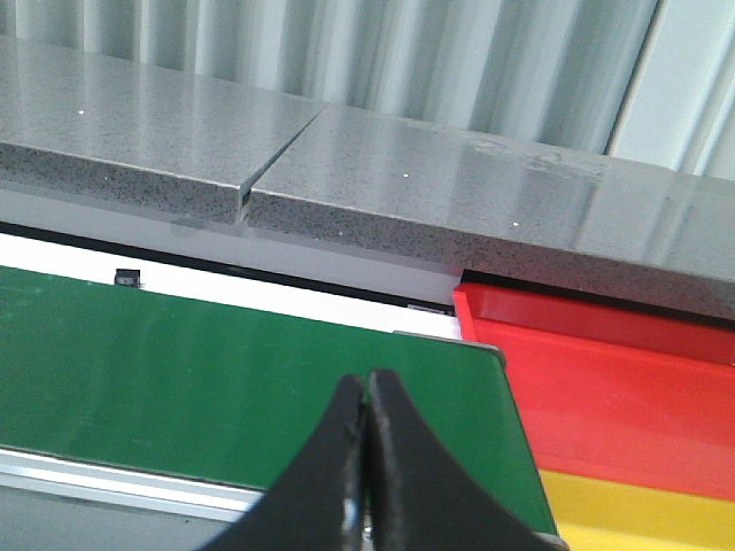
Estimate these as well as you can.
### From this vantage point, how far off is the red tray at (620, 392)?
49.4 centimeters.

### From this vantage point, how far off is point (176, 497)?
24.4 centimeters.

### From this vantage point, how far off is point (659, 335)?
56.2 centimeters.

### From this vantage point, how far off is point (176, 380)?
30.0 centimeters.

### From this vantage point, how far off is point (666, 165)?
104.4 centimeters.

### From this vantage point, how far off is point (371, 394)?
10.1 centimeters.

